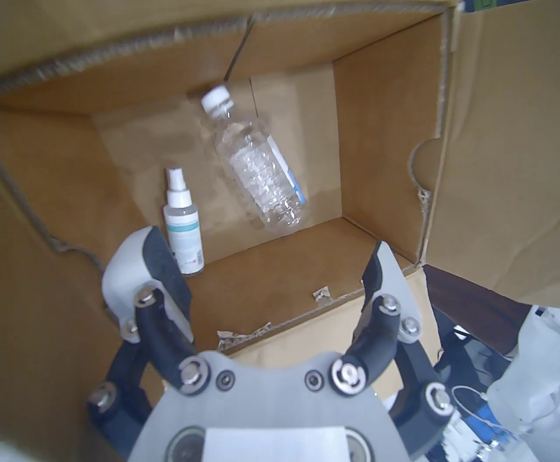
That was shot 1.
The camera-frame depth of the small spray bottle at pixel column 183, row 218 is 24.8 cm.
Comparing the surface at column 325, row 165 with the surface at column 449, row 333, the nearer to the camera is the surface at column 325, row 165.
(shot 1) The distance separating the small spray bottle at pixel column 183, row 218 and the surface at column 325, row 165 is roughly 21.3 cm.
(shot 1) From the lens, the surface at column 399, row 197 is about 22.9 cm away.
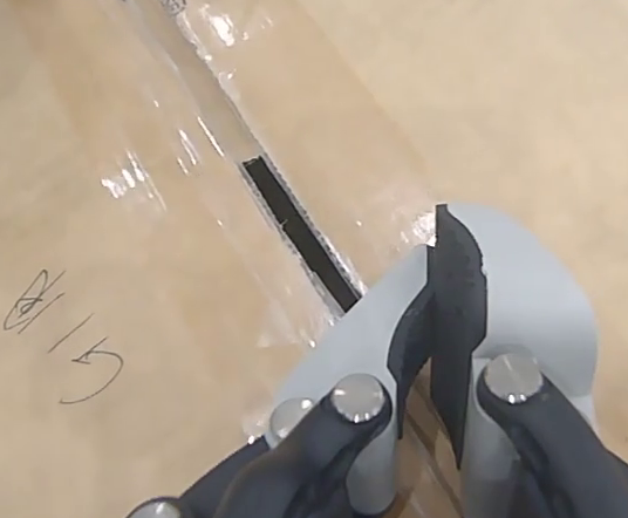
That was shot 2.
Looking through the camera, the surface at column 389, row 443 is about 8.6 cm away.
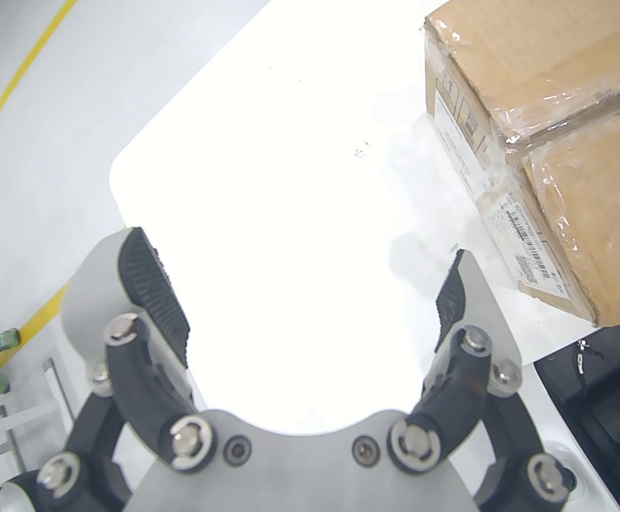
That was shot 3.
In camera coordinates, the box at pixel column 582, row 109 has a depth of 16.9 cm.
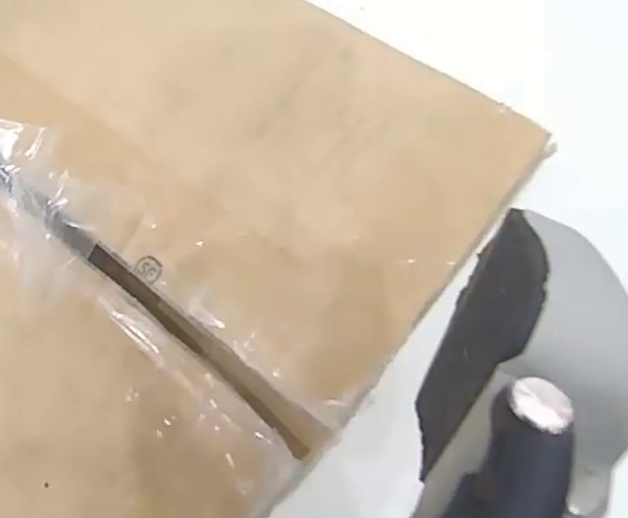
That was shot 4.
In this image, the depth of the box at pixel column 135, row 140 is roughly 20.2 cm.
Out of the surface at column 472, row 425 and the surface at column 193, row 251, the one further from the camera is the surface at column 193, row 251.
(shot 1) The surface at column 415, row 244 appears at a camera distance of 22.7 cm.
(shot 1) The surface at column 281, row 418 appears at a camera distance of 5.1 cm.
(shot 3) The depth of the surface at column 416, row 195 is 36.8 cm.
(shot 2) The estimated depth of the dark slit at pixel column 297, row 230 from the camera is 14.3 cm.
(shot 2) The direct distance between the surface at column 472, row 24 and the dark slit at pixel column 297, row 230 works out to 7.4 cm.
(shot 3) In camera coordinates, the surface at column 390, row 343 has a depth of 38.5 cm.
